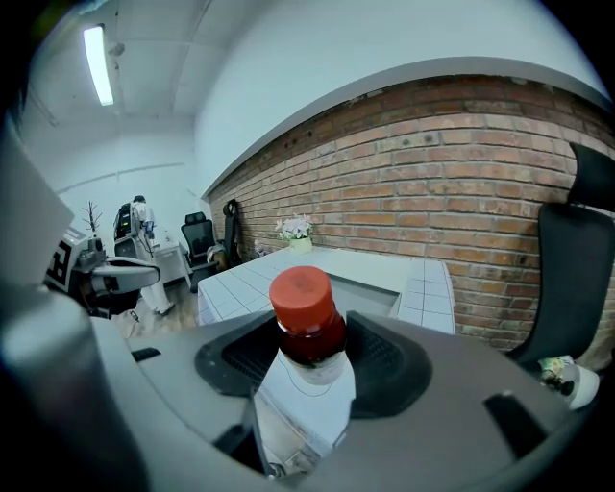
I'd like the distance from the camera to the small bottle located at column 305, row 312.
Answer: approx. 6.9 cm
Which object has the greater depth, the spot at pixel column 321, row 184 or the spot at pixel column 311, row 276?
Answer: the spot at pixel column 321, row 184
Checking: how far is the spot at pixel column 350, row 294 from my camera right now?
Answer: approx. 35.2 cm
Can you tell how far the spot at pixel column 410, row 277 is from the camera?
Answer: approx. 39.7 cm
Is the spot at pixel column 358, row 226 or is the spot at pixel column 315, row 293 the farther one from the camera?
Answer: the spot at pixel column 358, row 226
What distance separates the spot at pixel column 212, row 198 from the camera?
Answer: approx. 212.9 cm
